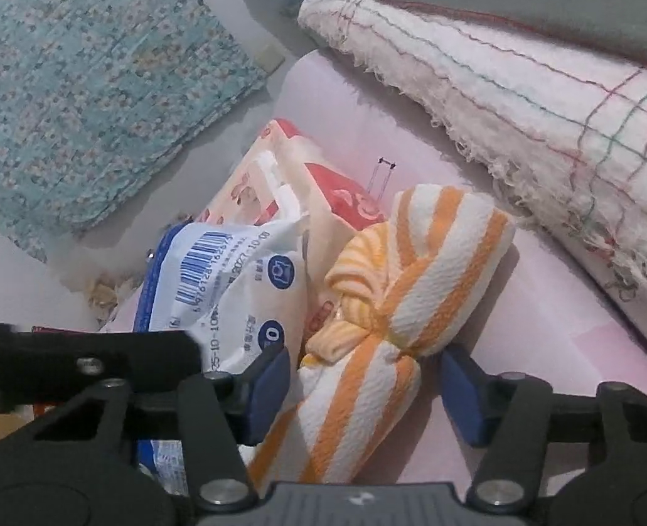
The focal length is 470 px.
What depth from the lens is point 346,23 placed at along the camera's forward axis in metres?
0.267

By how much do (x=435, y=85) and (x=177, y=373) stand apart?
0.146 meters

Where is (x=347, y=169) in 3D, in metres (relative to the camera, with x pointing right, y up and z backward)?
(0.013, 0.052, -0.259)

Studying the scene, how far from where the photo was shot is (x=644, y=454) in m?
0.056

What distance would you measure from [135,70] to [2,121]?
1.963ft

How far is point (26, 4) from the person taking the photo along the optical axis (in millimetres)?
1265

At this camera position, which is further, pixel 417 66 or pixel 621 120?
pixel 417 66

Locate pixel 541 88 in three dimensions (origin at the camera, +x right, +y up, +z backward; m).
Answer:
(0.065, 0.053, -0.124)

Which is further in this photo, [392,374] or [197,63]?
[197,63]

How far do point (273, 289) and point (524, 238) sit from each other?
0.285 feet

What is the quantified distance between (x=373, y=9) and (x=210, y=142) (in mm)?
1551

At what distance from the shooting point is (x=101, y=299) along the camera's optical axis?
1.793 metres

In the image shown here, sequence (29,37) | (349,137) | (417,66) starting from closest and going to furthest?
1. (417,66)
2. (349,137)
3. (29,37)

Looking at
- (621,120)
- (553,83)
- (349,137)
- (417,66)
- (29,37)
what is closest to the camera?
(621,120)

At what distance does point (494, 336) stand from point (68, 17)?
1786 millimetres

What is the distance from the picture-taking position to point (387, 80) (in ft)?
0.739

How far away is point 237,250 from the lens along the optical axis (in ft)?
0.571

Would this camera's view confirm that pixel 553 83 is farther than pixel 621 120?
Yes

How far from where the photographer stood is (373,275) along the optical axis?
13.2cm

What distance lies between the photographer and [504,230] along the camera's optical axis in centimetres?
12.2

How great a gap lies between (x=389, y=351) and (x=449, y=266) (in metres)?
0.026

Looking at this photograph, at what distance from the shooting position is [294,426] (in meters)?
0.117

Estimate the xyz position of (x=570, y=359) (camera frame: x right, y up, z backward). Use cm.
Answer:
(6.5, -2.6, -11.1)
